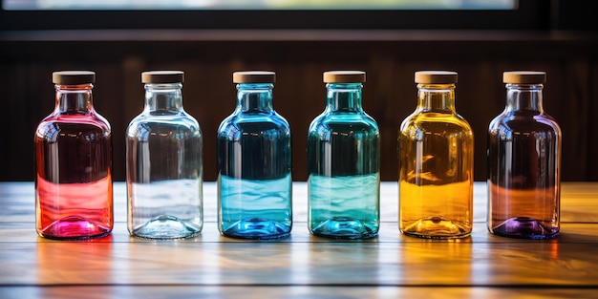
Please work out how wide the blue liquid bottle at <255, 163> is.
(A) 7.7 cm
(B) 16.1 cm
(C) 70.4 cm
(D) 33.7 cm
(A)
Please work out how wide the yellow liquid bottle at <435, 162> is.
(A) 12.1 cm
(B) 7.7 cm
(B)
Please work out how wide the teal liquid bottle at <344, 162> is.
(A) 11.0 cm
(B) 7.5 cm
(B)
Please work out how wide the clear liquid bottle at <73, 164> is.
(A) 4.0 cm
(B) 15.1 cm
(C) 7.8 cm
(C)
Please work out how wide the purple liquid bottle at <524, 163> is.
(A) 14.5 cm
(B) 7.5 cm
(B)
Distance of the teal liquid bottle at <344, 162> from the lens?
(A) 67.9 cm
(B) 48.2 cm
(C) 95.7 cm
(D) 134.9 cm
(D)
